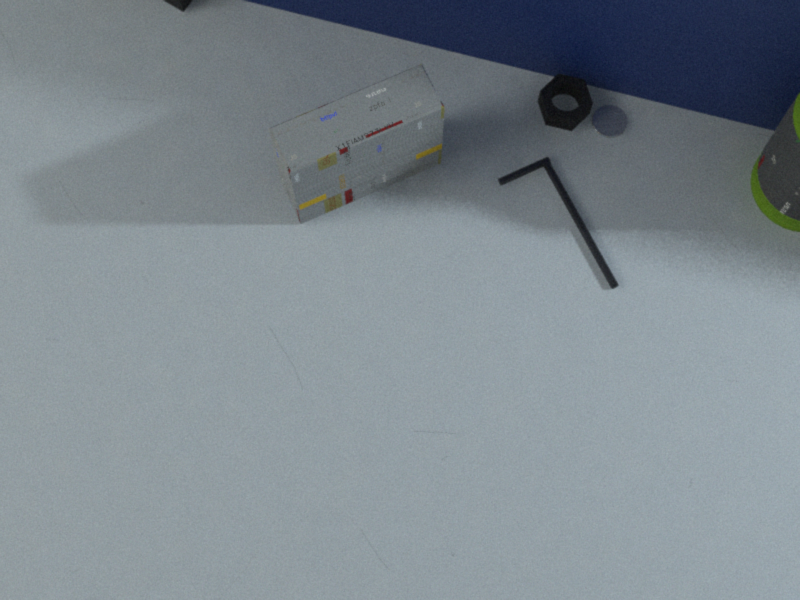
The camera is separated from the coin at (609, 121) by 72 centimeters.
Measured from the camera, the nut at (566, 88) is 72 centimeters away.
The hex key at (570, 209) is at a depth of 70 centimeters.
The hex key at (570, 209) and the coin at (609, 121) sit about 6 centimeters from each other.
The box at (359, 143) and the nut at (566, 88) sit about 14 centimeters from each other.
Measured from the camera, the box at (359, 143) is 64 centimeters away.
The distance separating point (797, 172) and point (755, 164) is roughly 6 centimeters.
